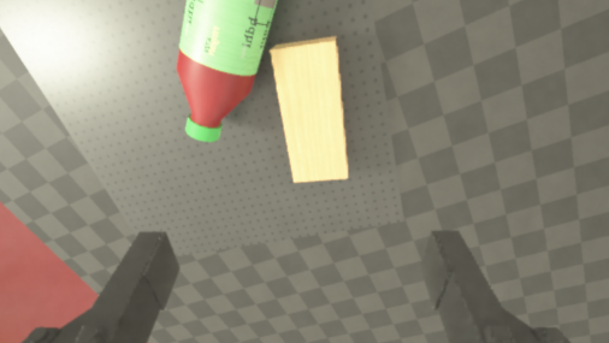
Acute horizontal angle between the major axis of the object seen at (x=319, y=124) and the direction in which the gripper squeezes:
83 degrees
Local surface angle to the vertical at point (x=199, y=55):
77 degrees
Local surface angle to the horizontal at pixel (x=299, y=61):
0 degrees
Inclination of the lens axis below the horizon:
62 degrees
